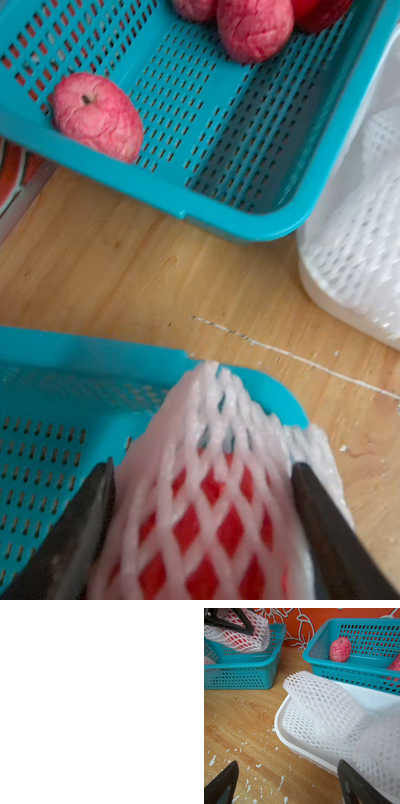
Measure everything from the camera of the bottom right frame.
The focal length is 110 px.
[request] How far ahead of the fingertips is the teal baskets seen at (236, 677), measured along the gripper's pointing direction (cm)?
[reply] 24.1 cm
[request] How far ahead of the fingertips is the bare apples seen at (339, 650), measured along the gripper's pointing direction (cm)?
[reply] 31.8 cm
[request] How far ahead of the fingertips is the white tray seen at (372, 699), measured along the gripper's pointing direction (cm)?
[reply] 13.7 cm
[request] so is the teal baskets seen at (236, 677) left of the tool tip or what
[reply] yes
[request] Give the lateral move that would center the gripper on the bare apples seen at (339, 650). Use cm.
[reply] right by 15.9 cm
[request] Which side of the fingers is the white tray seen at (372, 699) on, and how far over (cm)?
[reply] right by 16.6 cm
